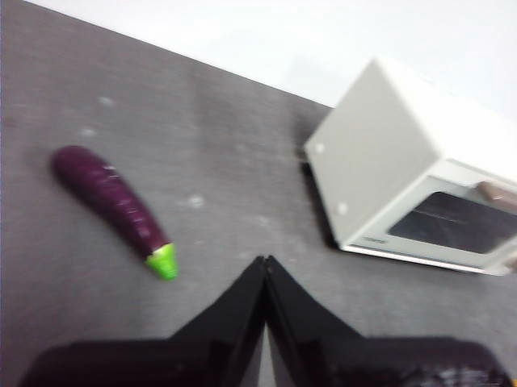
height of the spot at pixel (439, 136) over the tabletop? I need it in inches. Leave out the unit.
7.9
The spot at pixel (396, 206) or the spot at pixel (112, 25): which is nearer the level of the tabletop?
spot at pixel (112, 25)
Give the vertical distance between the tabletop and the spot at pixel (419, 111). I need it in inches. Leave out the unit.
7.9
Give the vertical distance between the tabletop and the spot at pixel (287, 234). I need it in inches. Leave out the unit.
0.0
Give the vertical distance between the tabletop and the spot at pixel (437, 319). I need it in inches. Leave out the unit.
0.0
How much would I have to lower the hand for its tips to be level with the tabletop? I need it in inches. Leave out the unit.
8.7
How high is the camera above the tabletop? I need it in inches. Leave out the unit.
12.5
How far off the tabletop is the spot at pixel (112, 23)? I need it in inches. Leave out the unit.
0.8
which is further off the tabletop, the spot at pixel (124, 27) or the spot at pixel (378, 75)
spot at pixel (378, 75)
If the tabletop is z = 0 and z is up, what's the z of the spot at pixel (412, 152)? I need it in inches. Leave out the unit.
6.8
